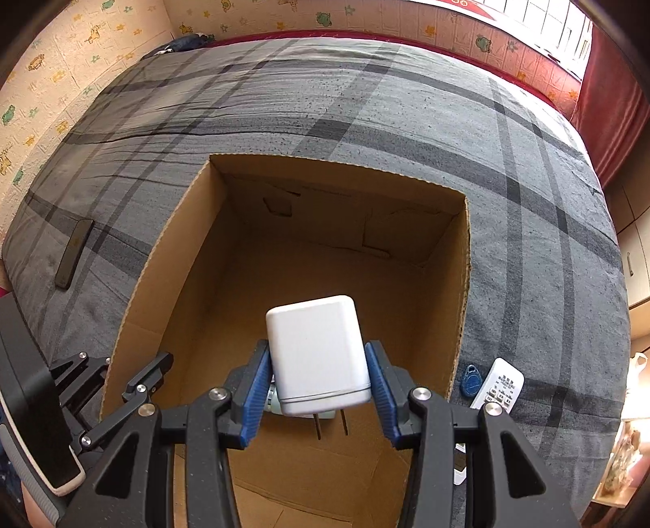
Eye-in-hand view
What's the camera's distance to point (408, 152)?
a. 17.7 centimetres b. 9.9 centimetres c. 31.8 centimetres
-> c.
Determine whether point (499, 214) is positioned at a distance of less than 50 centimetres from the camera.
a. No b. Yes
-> b.
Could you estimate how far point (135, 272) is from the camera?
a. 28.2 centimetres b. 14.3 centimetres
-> a.
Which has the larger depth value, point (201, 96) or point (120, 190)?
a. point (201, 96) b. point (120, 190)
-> a.
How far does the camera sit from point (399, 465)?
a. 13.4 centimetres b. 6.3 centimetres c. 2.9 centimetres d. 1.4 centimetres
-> a.
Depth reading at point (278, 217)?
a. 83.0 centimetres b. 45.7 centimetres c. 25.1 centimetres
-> c.
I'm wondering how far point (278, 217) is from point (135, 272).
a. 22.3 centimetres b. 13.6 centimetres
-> a.
